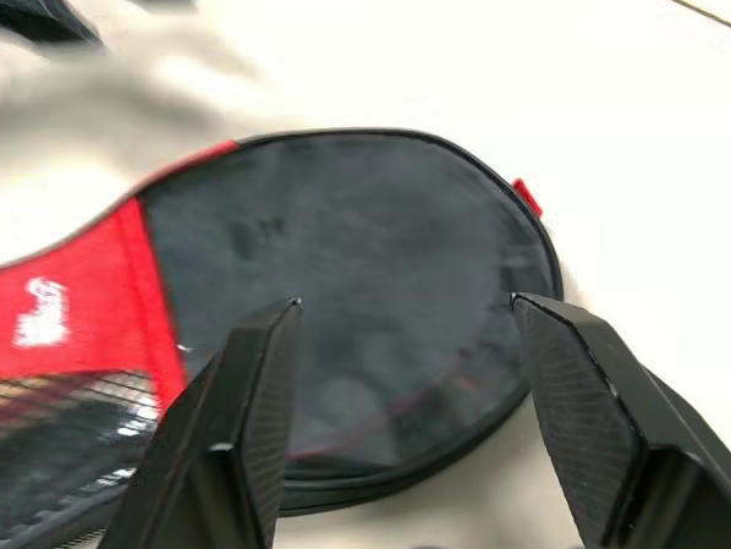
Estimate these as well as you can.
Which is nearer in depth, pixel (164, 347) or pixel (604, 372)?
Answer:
It looks like pixel (604, 372) is nearer.
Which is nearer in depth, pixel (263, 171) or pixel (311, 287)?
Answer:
It looks like pixel (311, 287) is nearer.
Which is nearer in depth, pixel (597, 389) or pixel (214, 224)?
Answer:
It looks like pixel (597, 389) is nearer.
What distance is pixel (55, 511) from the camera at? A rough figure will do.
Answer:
14 cm from the camera.
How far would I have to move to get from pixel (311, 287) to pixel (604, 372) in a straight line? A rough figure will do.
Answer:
Straight line: 14 cm.
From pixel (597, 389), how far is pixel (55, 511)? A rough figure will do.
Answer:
They're about 15 cm apart.
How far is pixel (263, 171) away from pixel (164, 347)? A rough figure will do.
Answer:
The distance is about 10 cm.
